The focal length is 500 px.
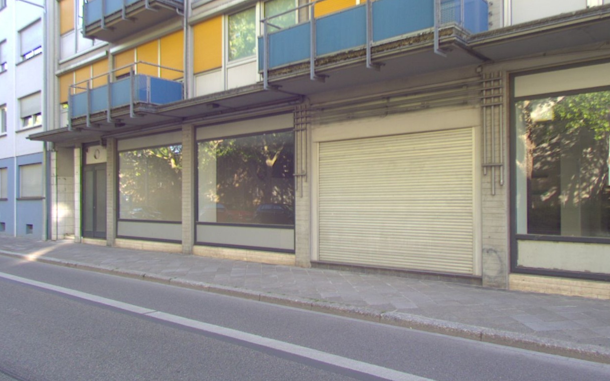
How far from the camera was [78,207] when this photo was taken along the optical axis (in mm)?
16902

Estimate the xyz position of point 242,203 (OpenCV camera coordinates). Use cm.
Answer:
(-250, 52, 1983)

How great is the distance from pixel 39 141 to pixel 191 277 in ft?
35.4

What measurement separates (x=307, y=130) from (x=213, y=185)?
413 cm

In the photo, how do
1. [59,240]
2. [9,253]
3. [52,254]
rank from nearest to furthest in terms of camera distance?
[52,254]
[9,253]
[59,240]

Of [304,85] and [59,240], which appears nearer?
[304,85]

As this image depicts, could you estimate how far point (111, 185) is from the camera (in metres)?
15.6

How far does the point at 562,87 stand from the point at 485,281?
3.11m

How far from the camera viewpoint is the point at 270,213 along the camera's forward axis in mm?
21129

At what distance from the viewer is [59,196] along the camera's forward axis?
18.2m

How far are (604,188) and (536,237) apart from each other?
25.8ft

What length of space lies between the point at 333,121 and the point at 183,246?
5.62 m

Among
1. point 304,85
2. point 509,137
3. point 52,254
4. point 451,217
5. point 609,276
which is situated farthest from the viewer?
point 52,254

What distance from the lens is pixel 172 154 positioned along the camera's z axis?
1607 centimetres

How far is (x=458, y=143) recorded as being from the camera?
8.50m

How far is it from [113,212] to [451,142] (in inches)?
438

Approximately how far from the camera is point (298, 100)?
10.5m

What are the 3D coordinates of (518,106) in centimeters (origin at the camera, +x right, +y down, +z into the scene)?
(338, -130, 805)

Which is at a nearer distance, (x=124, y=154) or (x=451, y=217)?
(x=451, y=217)

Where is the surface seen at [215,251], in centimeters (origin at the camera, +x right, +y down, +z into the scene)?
(-227, 149, 1244)

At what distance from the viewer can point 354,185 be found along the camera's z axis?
9.84 metres

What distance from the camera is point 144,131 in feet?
47.1

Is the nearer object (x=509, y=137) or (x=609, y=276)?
(x=609, y=276)
